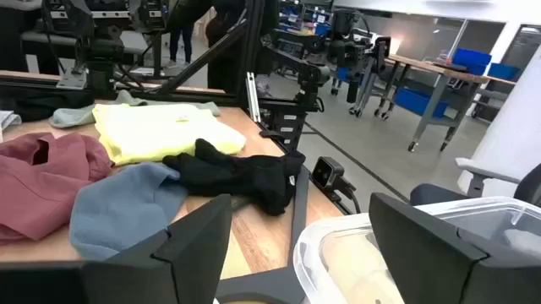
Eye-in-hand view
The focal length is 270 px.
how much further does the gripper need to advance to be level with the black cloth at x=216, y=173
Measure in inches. 10.5
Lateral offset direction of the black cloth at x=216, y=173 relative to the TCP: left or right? left
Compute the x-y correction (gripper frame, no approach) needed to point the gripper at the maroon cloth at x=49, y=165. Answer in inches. left 11.0 / down 2.6
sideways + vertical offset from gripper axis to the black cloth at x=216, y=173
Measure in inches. left 3.6 / down 4.2
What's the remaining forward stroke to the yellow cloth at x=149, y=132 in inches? 14.5
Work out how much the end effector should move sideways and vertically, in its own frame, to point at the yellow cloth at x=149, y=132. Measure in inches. left 9.0 / down 2.8
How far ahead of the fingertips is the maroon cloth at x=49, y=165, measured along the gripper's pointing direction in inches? 8.0
